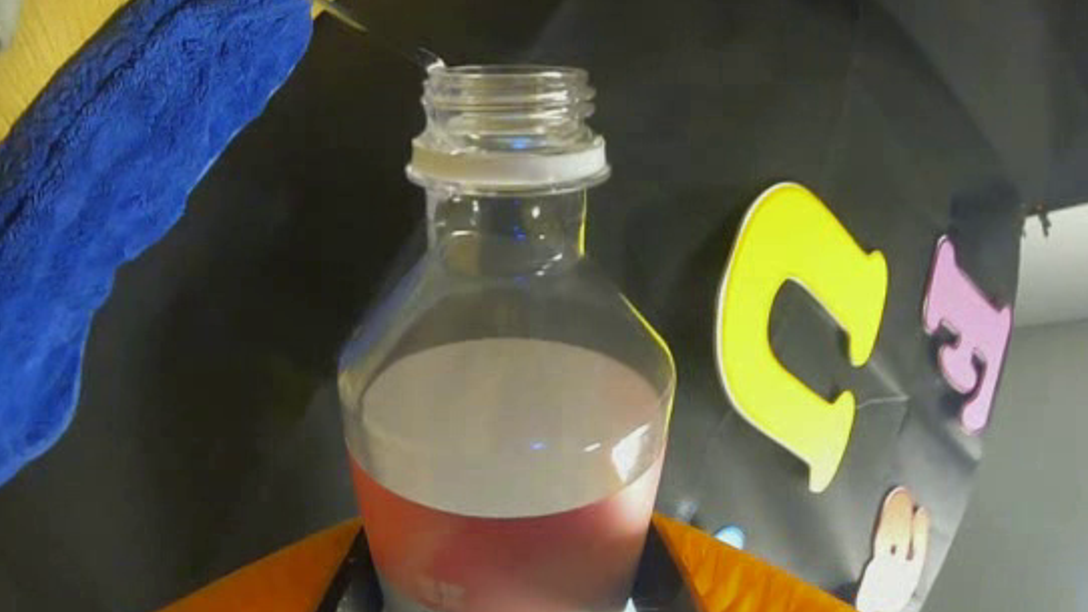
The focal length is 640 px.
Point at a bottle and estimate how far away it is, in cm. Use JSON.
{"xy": [502, 366], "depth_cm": 8.8}
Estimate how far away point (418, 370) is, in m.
0.090
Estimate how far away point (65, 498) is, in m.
0.329
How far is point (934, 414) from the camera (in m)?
0.812
